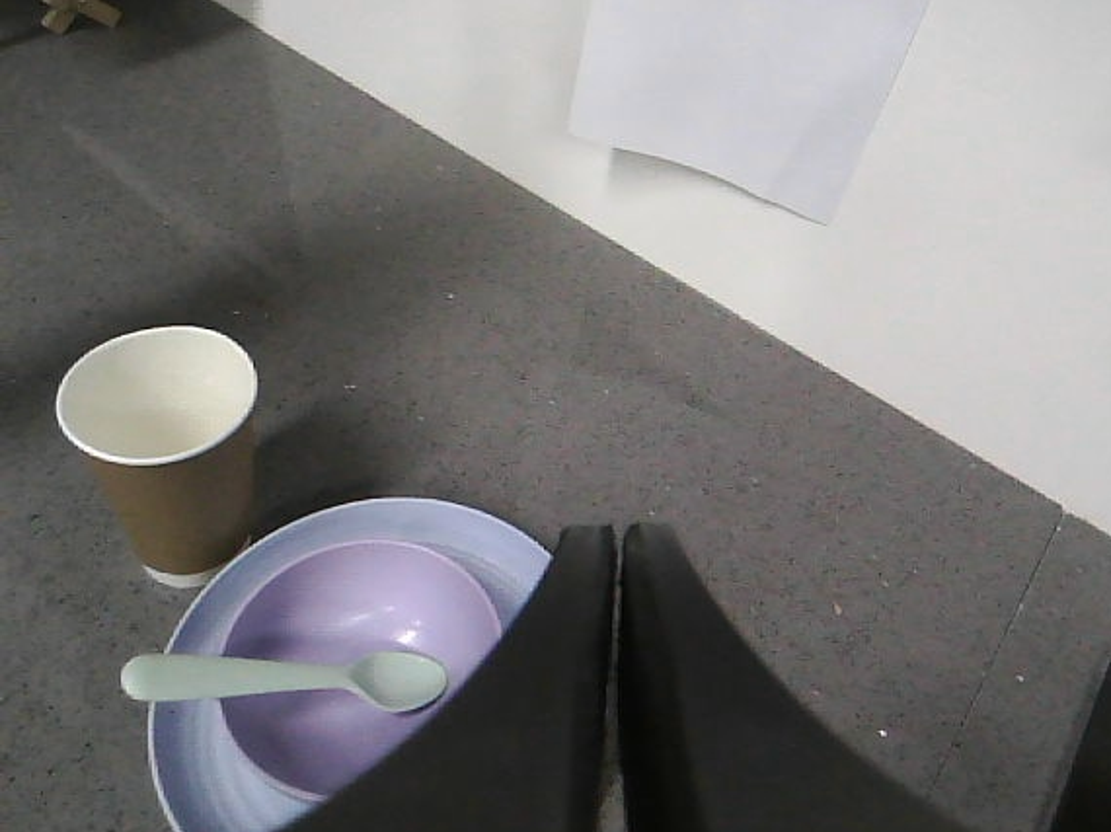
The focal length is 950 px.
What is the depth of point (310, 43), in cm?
90.3
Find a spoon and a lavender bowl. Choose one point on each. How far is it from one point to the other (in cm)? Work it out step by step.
Spoon: at (392, 679), depth ≈ 49.8 cm
Lavender bowl: at (357, 599), depth ≈ 50.9 cm
Offset across the image ≈ 4.4 cm
Depth offset = 50.9 - 49.8 = 1.1 cm
Total distance = sqrt(offset across the image^2 + depth offset^2) = sqrt(4.4^2 + 1.1^2) = 4.5 cm
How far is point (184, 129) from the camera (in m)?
0.808
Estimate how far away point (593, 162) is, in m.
0.772
